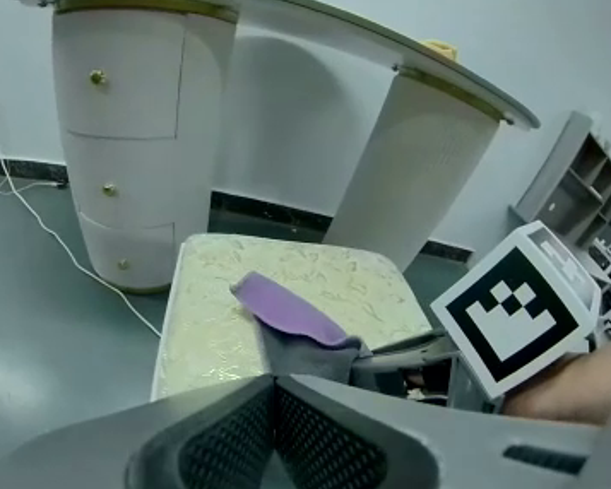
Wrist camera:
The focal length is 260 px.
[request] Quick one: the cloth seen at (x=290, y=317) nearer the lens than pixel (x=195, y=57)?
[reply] yes
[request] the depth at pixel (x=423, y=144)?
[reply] About 0.539 metres.
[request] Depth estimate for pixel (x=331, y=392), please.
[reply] 0.091 metres or so.
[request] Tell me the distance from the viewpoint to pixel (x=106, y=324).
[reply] Roughly 0.563 metres from the viewpoint.
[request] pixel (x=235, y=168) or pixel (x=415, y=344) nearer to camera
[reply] Pixel (x=415, y=344) is in front.
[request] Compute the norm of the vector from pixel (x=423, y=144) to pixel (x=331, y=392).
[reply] 0.583 metres or so.
